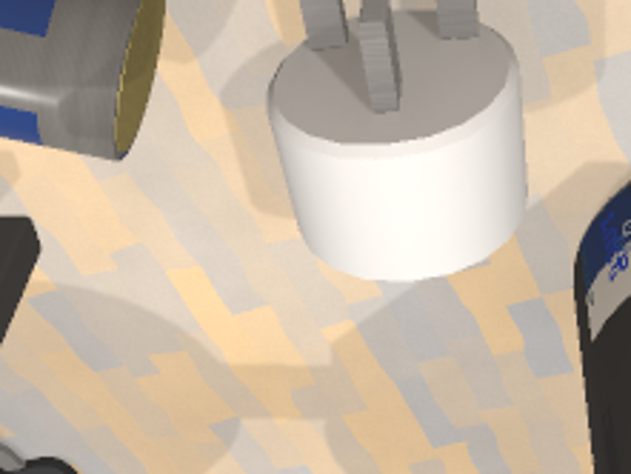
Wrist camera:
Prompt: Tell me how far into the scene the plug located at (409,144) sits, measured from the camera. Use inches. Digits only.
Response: 5.5

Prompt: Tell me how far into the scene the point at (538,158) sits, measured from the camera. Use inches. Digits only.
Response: 7.4

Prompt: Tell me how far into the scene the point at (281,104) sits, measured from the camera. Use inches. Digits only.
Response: 6.0

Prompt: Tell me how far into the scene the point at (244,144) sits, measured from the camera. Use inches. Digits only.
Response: 7.7

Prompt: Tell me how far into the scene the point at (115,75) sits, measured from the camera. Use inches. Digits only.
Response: 5.8

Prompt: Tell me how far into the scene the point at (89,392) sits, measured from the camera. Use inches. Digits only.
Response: 10.1

